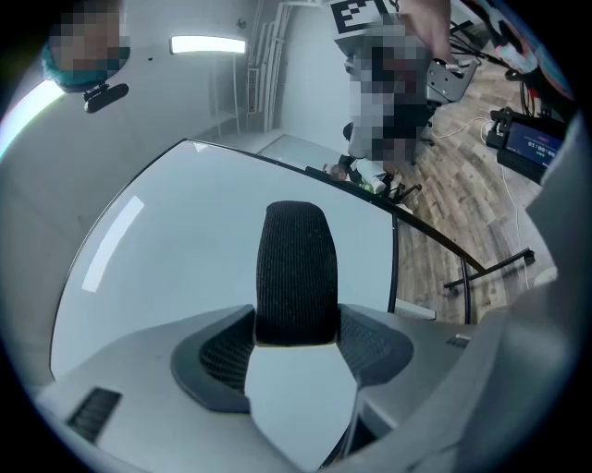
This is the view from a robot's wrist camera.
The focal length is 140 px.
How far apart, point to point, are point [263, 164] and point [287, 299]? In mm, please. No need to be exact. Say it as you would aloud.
Four hundred twelve millimetres
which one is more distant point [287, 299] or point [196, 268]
Point [196, 268]
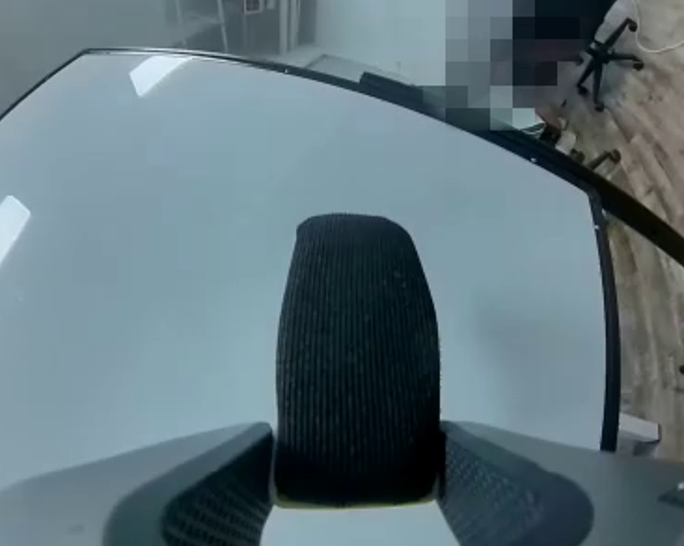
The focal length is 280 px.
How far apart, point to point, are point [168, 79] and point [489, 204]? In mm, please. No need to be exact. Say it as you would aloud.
Three hundred sixty-seven millimetres
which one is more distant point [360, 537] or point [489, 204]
Point [489, 204]
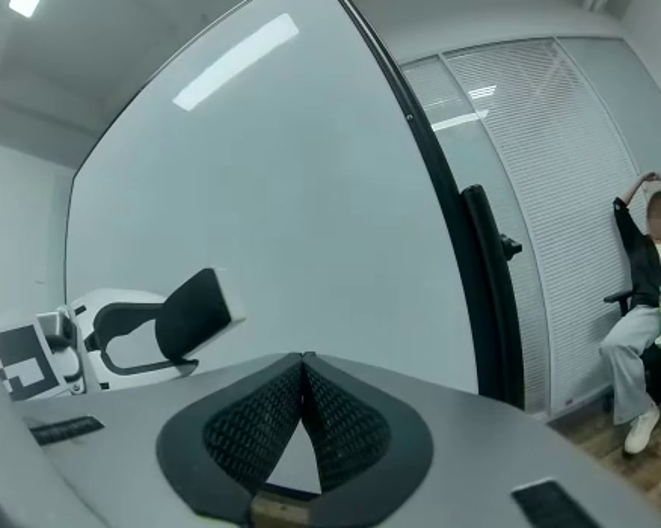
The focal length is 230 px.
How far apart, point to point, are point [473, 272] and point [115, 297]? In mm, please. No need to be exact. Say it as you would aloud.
Three hundred thirty-five millimetres
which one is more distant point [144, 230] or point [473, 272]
Point [144, 230]
